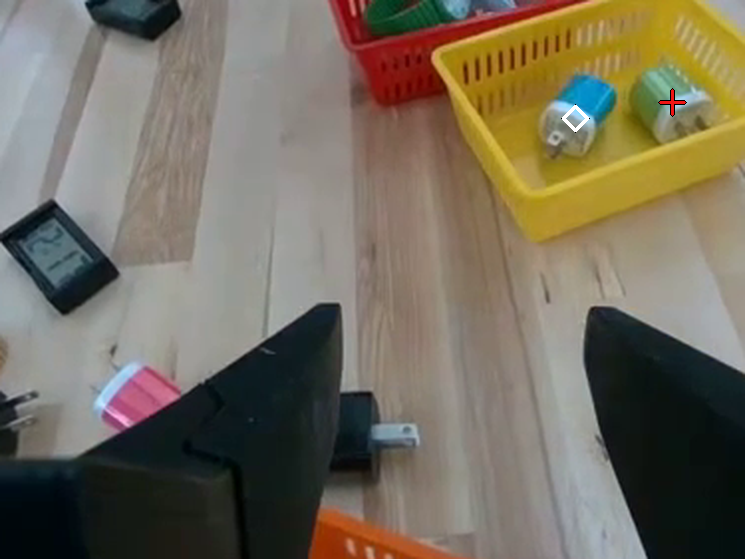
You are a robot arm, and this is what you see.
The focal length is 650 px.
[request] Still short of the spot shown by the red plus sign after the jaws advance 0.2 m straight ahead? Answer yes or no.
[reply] Yes
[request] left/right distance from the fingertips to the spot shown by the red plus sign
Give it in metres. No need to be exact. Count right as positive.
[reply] +0.13
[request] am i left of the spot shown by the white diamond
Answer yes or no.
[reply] Yes
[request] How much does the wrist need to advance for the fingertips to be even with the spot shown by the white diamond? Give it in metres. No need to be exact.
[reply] 0.24
